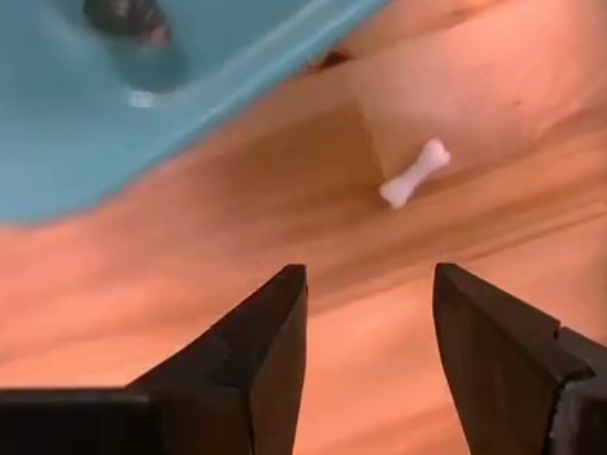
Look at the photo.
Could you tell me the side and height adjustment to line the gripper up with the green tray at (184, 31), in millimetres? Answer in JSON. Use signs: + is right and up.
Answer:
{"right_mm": -56, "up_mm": 50}
